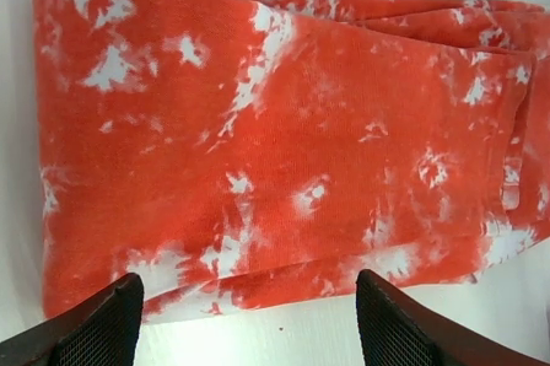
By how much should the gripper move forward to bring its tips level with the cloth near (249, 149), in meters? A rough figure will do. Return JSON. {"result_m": 0.14}
